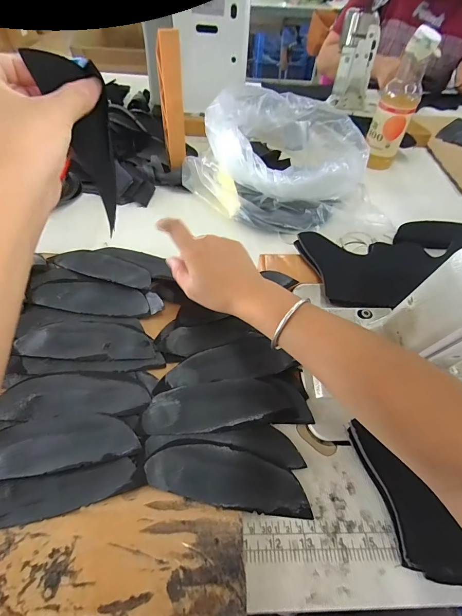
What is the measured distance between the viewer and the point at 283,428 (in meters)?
0.314

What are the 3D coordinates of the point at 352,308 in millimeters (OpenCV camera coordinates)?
(138, 1, 366)

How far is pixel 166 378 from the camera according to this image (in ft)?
1.071

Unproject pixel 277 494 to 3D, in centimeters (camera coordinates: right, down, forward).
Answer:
(4.0, 16.0, 27.7)

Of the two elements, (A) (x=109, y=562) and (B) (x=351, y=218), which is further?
(B) (x=351, y=218)

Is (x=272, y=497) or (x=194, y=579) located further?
(x=272, y=497)

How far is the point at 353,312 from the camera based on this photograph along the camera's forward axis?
1.194 feet

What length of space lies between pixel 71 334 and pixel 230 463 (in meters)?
0.214

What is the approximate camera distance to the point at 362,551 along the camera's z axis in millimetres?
259

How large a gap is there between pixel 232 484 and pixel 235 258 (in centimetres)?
20.5

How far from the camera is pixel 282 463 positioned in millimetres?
293

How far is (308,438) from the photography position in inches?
12.18

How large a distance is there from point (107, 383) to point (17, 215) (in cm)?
18.6

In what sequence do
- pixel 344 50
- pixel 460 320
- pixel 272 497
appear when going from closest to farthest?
pixel 460 320
pixel 272 497
pixel 344 50

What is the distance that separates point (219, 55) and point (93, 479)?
73.9cm

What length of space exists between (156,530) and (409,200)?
0.636 metres

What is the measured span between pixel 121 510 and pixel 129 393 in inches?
3.84

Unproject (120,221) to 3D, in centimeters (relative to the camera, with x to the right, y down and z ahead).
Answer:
(-16.7, -13.1, 48.9)

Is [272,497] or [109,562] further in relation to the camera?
[272,497]

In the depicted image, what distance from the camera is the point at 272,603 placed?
0.773 feet

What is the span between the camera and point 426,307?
0.880 feet

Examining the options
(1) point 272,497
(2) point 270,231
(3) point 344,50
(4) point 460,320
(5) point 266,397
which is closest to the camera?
(4) point 460,320

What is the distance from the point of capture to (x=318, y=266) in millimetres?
397
